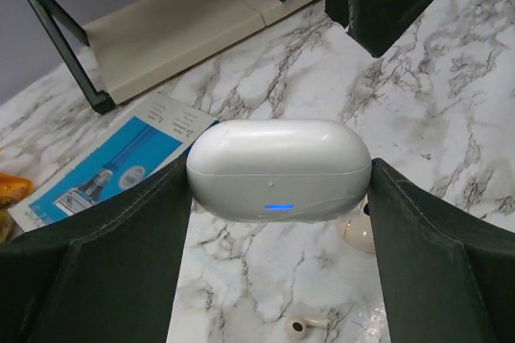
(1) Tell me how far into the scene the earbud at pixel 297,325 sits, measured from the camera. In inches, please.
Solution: 9.9
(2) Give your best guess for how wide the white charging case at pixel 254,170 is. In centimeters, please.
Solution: 3.6
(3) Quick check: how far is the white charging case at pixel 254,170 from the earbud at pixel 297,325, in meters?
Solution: 0.177
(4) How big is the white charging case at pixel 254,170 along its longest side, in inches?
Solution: 2.5
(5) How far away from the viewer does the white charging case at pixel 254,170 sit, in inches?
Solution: 4.9
